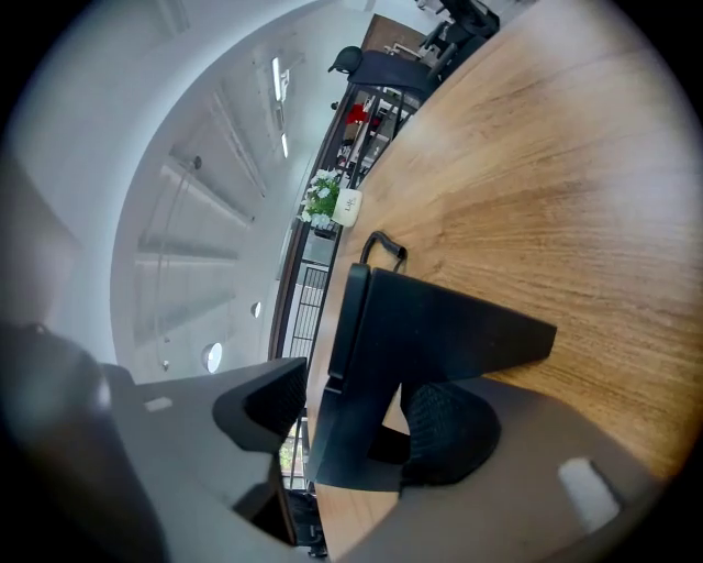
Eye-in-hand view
Operator: Can you tell how far the telephone seen at column 439, row 331 is from the camera? Answer in a sentence.
Robot: The telephone seen at column 439, row 331 is at a depth of 5.8 centimeters.
Operator: Tell me the distance between the camera and pixel column 335, row 297. Answer in a sentence.
Robot: The distance between the lens and pixel column 335, row 297 is 56.0 centimeters.
Operator: Please report the distance between the lens and pixel column 325, row 407. Tell me briefly.
Robot: The depth of pixel column 325, row 407 is 6.3 centimeters.
Operator: How far away does pixel column 260, row 168 sit from the point where this was shot? Answer in a sentence.
Robot: The distance from the camera to pixel column 260, row 168 comes out to 392.7 centimeters.
Operator: At what distance from the camera does pixel column 254, row 229 appear? Answer in a sentence.
Robot: The range from the camera to pixel column 254, row 229 is 465.3 centimeters.
